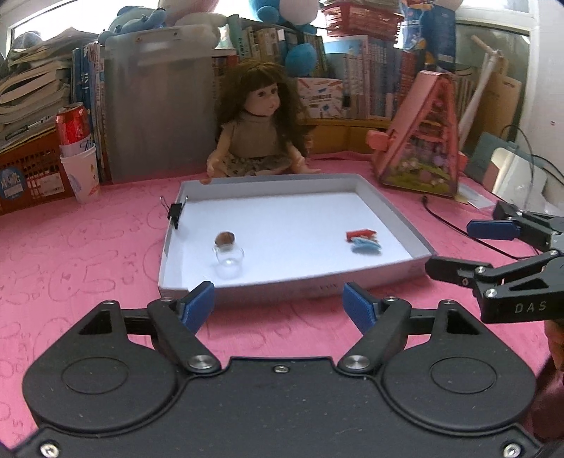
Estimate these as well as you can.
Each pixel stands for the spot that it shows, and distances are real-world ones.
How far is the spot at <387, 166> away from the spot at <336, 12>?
43.8 centimetres
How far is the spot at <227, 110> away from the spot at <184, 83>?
12.5 centimetres
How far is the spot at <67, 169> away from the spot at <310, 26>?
64.3 centimetres
